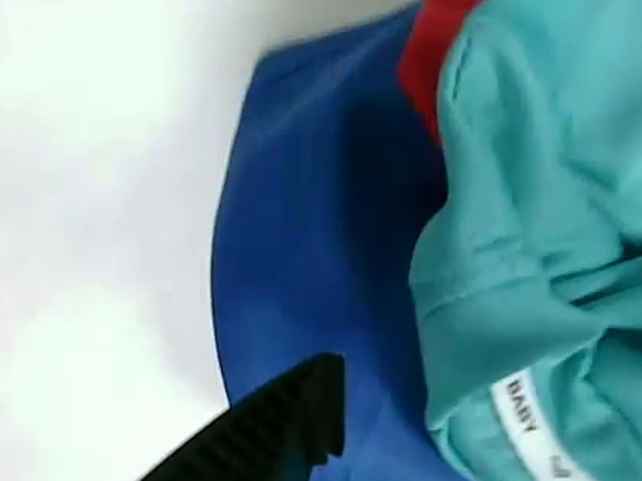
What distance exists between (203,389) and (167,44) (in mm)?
113

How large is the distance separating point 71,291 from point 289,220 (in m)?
0.100

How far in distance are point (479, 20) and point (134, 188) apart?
0.138m

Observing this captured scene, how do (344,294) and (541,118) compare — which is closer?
(541,118)

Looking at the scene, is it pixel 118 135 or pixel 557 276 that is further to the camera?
pixel 118 135

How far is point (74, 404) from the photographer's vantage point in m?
0.227

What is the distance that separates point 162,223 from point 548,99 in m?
0.136

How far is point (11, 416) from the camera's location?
23.0 centimetres

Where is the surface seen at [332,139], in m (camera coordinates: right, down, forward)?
(0.003, -0.024, 0.164)

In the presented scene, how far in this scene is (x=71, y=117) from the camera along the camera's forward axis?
237 mm

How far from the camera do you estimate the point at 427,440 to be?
15.5 cm

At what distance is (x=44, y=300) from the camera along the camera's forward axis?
23.2 centimetres

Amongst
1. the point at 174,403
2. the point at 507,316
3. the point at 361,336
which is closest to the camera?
the point at 507,316

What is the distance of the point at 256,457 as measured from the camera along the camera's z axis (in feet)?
0.337

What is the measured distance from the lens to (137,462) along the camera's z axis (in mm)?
221

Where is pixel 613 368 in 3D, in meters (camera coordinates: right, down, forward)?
(0.060, 0.026, 0.136)

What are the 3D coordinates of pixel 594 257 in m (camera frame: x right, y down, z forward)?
(0.057, 0.004, 0.139)

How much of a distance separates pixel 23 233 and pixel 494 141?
0.171 metres

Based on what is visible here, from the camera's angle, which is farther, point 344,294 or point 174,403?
point 174,403

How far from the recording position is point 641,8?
0.136m

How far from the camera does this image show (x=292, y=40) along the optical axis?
0.225 meters

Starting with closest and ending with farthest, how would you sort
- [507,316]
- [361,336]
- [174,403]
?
[507,316] < [361,336] < [174,403]

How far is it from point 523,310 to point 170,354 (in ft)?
0.439
